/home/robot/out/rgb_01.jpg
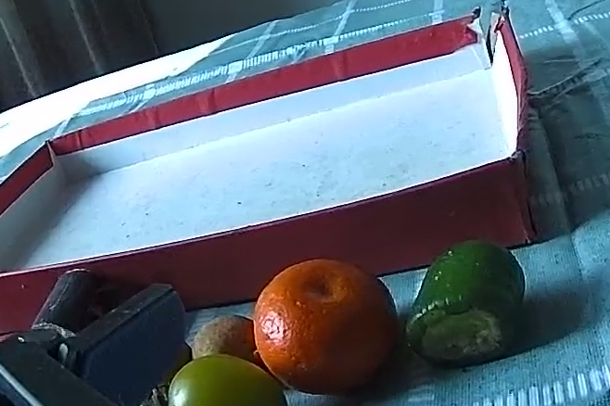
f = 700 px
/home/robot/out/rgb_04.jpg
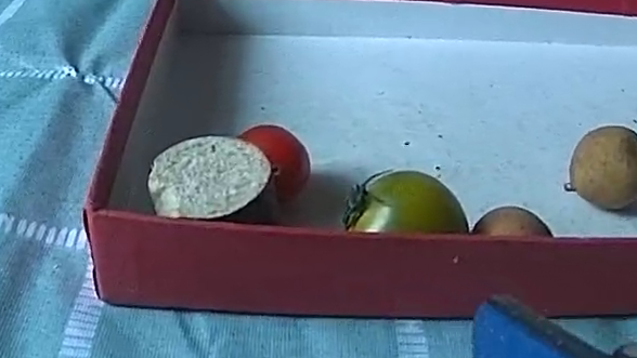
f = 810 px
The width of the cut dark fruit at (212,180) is 3 centimetres.
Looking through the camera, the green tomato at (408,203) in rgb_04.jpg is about 21 centimetres away.
